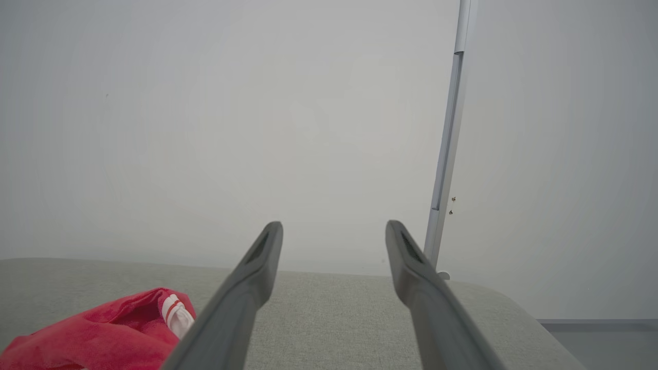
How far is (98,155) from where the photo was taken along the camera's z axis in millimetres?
585

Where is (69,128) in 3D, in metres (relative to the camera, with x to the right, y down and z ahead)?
(-0.599, -0.131, 0.572)

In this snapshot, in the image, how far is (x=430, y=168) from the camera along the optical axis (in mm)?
614

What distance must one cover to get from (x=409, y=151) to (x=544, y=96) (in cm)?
38.4

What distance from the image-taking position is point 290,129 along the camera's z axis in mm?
586

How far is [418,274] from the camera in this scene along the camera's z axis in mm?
78

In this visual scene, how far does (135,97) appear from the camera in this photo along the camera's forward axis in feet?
1.841

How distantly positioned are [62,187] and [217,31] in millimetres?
533

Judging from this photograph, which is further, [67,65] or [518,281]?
[518,281]

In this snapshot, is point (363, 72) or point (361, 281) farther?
point (363, 72)

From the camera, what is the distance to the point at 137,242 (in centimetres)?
63.2

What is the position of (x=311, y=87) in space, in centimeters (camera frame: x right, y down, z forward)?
(-3.6, -21.7, 56.8)

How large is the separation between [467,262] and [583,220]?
1.159 ft

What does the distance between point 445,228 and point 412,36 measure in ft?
1.595

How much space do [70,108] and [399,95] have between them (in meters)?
0.747

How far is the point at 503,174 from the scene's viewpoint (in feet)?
2.214

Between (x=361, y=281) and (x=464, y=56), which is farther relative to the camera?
(x=464, y=56)

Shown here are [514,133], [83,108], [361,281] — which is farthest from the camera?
[514,133]

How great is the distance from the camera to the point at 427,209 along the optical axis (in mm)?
634

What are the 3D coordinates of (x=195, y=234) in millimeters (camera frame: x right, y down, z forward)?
(-327, 123, 631)

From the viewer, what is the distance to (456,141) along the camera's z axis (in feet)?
2.138

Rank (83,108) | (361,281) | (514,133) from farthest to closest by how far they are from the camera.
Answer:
(514,133), (83,108), (361,281)

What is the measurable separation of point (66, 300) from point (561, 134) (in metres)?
1.093
